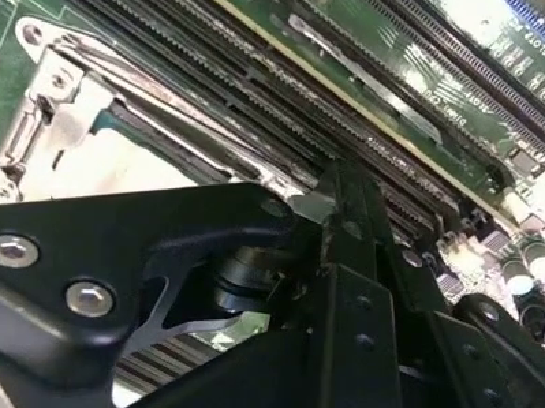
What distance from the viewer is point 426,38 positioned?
0.134m

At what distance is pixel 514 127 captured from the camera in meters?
0.144

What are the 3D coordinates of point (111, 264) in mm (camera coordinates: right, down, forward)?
(-23, 9, 80)

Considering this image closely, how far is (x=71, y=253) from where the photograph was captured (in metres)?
0.079

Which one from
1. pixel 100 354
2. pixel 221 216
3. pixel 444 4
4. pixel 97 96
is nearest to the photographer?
pixel 100 354

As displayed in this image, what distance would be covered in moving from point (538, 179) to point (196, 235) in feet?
0.365

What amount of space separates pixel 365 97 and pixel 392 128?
0.039 ft

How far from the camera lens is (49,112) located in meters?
0.162

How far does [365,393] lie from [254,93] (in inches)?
4.01

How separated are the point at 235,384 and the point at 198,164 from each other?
0.103 meters

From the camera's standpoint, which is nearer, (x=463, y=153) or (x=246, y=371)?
(x=246, y=371)

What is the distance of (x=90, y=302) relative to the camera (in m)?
0.072

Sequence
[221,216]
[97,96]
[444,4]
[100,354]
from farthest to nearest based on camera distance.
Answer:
[97,96], [444,4], [221,216], [100,354]

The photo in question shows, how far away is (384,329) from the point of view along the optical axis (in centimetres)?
8.6

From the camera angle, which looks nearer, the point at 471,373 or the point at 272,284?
the point at 471,373

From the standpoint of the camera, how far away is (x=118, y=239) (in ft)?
0.281

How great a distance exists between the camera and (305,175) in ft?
0.547

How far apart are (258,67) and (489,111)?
65 mm

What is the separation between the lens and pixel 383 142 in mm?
154

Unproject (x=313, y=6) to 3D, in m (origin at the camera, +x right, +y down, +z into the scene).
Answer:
(0.011, -0.051, 0.141)

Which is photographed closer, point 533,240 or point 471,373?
point 471,373

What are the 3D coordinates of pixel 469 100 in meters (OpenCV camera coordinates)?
(0.054, -0.029, 0.146)

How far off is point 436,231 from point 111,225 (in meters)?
0.107
